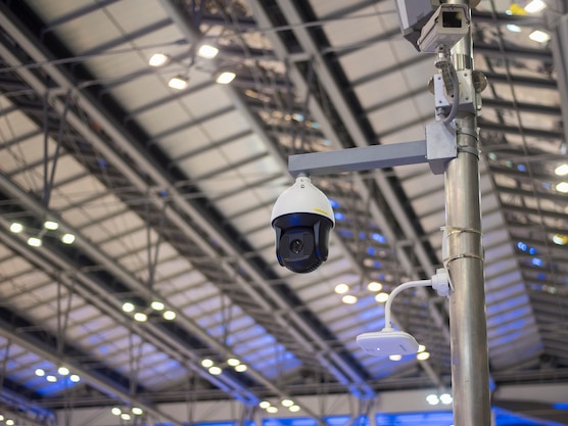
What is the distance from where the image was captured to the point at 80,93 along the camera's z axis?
2237cm

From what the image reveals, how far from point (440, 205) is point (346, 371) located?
15449 mm

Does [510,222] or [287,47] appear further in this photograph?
[510,222]

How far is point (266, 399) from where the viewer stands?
45.9 meters

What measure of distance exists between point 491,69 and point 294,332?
1753cm

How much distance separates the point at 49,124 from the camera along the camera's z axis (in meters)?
24.8

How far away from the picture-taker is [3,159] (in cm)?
2640

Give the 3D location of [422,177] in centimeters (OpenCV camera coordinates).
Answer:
(410, -106, 2840)

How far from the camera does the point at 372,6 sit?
2089 cm

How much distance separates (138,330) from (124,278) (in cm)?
715

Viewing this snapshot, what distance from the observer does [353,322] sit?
130 ft

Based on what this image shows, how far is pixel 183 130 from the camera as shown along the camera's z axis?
83.4 ft

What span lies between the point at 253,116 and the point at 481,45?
5.78 meters

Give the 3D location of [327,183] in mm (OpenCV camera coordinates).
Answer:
(1275, -870, 28132)

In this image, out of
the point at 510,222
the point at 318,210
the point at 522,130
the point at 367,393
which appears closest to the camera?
the point at 318,210

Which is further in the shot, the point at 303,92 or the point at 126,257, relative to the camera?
the point at 126,257

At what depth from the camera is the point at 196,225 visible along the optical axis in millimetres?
29986

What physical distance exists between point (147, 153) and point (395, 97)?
666 centimetres

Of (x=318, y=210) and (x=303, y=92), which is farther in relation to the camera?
(x=303, y=92)

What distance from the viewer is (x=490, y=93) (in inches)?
975

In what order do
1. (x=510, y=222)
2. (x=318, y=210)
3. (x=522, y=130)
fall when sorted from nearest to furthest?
(x=318, y=210) < (x=522, y=130) < (x=510, y=222)

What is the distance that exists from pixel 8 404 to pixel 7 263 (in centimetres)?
1576

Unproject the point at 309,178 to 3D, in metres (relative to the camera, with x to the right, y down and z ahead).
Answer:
(0.13, -0.18, 4.87)
